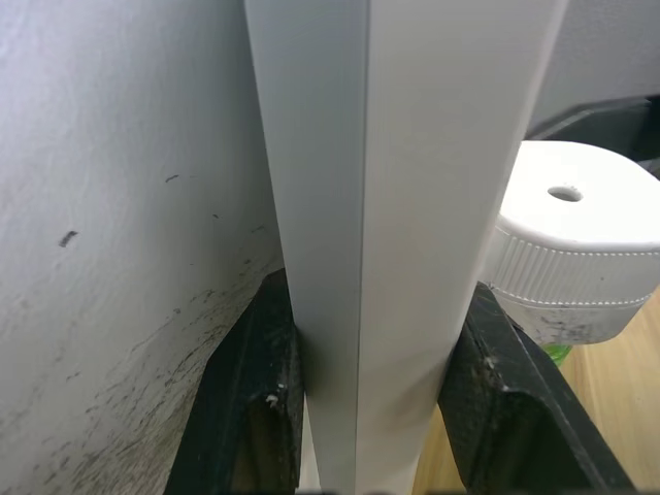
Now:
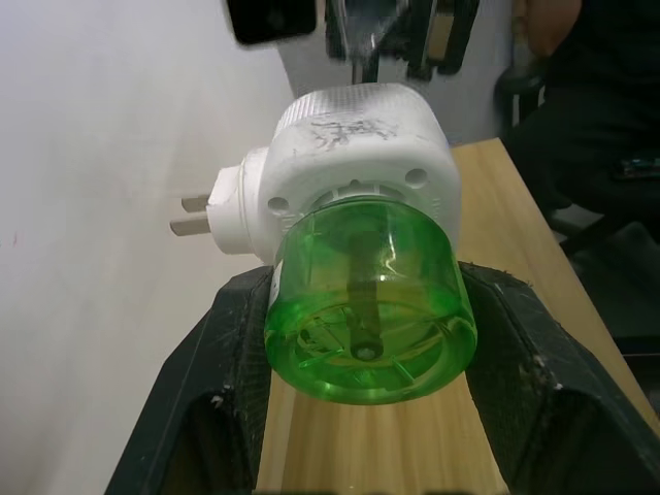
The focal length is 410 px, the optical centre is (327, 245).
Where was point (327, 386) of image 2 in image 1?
moved
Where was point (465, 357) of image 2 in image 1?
on the gripper
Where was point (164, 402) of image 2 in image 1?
on the gripper
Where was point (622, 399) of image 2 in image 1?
on the gripper
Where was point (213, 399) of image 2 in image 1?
on the gripper
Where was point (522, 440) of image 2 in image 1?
on the gripper
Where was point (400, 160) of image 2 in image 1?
moved
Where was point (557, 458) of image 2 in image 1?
on the gripper
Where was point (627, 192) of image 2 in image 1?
out of view
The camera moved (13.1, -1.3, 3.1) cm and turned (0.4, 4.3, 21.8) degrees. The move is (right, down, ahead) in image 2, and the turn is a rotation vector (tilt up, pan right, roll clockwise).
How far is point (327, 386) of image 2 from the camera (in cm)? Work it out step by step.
Same point in image 1: it moved, so can't triangulate
Estimated depth ~ 8.5 cm
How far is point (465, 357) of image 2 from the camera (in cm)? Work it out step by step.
Same point in image 1: it moves with the camera, so can't triangulate
Estimated depth ~ 7.8 cm
